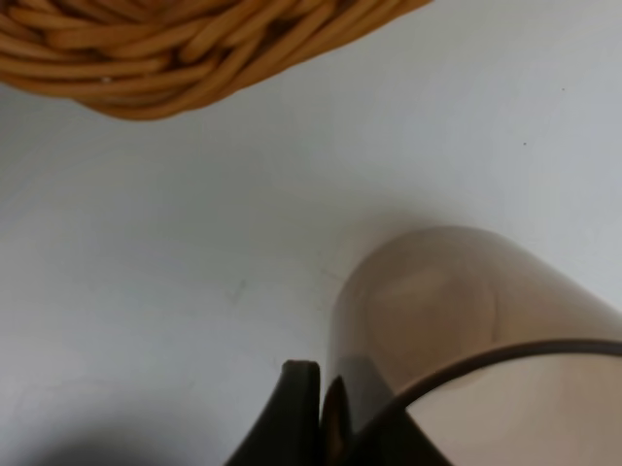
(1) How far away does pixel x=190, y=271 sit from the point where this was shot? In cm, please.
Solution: I'd estimate 16.8 cm.
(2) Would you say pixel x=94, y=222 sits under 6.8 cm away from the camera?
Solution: No
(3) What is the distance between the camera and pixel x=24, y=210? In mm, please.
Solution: I'd estimate 156 mm.
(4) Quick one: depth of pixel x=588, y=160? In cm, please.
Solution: About 18.3 cm.
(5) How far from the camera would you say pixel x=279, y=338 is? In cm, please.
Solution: Roughly 17.6 cm from the viewpoint.
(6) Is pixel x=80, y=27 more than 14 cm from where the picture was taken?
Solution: No
